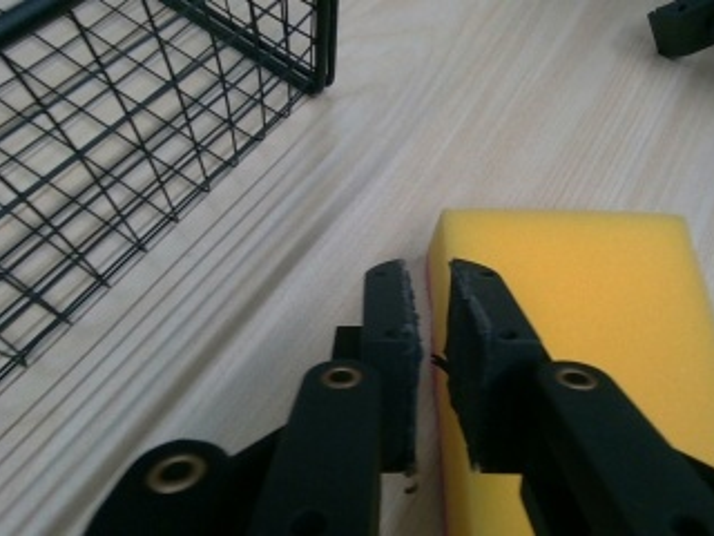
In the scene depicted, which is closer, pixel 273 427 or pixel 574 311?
pixel 574 311

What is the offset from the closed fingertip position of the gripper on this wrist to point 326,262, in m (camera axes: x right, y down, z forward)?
(-0.026, -0.008, 0.039)

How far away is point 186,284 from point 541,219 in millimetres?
100

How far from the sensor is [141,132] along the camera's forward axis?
0.16m

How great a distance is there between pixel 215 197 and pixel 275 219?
0.02m

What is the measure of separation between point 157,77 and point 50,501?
0.439 ft

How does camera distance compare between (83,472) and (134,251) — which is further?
(134,251)

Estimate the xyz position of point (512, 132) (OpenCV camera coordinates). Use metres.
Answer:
(0.058, -0.050, 0.177)

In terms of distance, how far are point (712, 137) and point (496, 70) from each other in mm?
91

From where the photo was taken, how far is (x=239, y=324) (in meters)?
0.14

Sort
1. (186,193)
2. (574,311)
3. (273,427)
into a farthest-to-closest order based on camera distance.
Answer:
(186,193), (273,427), (574,311)

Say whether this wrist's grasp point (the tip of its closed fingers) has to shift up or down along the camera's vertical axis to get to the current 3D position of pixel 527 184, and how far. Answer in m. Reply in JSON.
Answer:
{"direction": "up", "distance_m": 0.036}

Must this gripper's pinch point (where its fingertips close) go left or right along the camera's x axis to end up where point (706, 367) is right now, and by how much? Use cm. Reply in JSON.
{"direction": "right", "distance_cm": 6.9}

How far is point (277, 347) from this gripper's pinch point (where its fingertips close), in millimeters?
50

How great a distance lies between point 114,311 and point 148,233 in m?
0.03

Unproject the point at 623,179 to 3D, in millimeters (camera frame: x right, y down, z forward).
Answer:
(99, -33, 173)

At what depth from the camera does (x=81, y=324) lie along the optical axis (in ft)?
0.45

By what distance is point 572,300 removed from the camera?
109 millimetres

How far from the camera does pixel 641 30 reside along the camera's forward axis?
0.678 feet

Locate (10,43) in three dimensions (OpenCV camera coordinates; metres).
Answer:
(-0.053, -0.034, 0.076)

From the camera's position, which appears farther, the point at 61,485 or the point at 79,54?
the point at 79,54

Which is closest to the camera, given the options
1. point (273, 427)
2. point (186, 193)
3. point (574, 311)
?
point (574, 311)

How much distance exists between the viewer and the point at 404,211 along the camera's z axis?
0.524 feet

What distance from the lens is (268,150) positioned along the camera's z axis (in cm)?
16.5

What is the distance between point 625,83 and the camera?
0.632ft

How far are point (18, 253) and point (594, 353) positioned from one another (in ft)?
0.51

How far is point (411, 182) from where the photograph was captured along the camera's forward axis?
16.5 cm
